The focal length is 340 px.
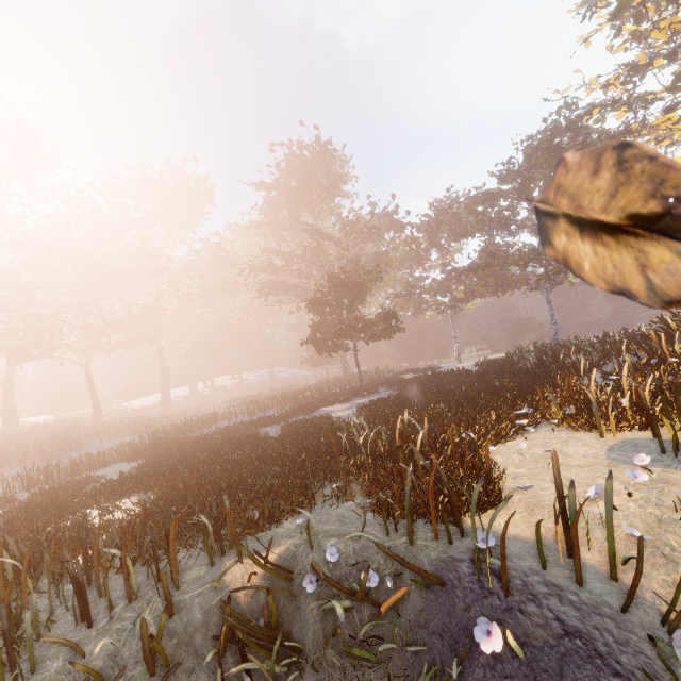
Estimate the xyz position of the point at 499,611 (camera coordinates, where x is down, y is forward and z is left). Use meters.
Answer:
(2.78, 3.50, -1.63)

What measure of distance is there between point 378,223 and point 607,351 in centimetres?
2839

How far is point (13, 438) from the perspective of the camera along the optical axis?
3133 cm

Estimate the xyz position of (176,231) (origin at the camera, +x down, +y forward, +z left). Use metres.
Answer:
(-16.42, 51.25, 24.74)

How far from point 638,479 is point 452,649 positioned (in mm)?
3340

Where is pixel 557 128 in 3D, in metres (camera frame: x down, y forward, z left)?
(-16.47, 26.42, -16.80)

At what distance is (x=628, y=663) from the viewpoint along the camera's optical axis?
2.87 meters

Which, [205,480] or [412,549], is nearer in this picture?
[412,549]

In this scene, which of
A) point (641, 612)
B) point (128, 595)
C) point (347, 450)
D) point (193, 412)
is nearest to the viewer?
point (641, 612)

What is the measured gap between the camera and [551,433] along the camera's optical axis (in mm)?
7969

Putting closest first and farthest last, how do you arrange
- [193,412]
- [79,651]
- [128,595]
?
[79,651]
[128,595]
[193,412]

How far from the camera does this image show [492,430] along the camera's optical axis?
8250 millimetres

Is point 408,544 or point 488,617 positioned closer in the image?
point 488,617

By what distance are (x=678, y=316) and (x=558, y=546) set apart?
1436 cm

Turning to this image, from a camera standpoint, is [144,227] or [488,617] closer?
[488,617]

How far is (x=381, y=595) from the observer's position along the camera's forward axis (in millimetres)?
4617

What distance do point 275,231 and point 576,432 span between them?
37.8 meters

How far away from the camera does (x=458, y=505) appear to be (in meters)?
5.20

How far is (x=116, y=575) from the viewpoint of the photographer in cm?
587

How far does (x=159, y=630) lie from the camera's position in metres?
3.92

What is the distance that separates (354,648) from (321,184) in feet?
127

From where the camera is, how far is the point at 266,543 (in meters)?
5.77

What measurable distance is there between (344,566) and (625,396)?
8.40 m
